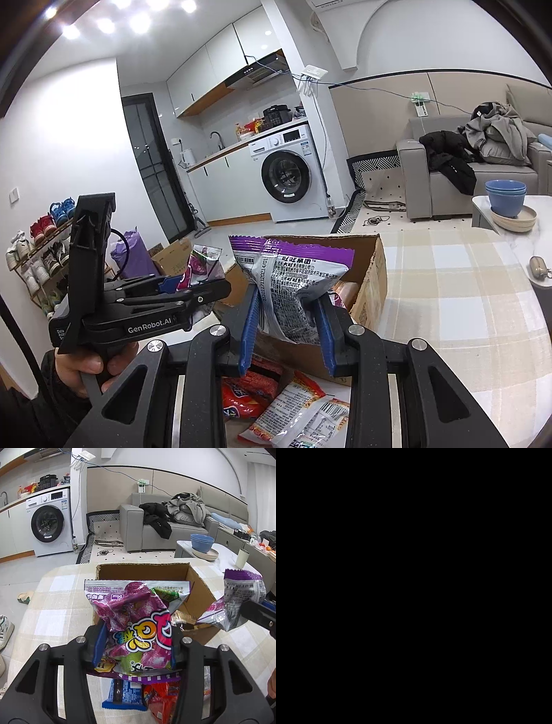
| the purple-and-silver snack bag @ (293,279) depth from viewpoint | 0.1 meters |
| farther item, the spot at (403,186) vs the spot at (444,119) | the spot at (403,186) |
| the spot at (358,113) vs the spot at (415,209) depth delta | 0.6 meters |
| the spot at (408,187) distance from lens | 1.4 meters |
| camera range to the spot at (347,70) | 1.9 meters |
| the purple-and-silver snack bag @ (293,279) distance from the spot at (358,113) | 2.6 meters |
| distance from camera to the spot at (440,338) | 0.2 meters |
